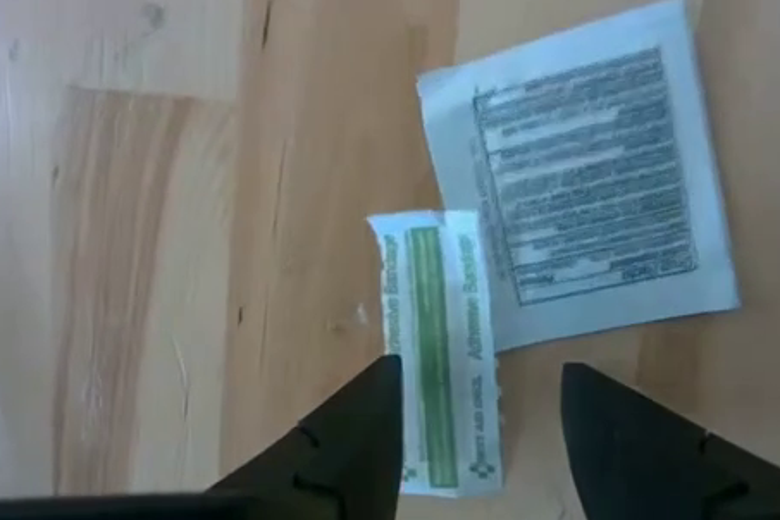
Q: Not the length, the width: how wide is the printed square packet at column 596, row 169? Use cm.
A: 5.0 cm.
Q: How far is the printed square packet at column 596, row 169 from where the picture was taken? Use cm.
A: 10.4 cm.
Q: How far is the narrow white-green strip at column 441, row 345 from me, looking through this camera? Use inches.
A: 4.5 in.
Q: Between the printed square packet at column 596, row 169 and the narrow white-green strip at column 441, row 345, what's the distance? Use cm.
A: 4.6 cm.
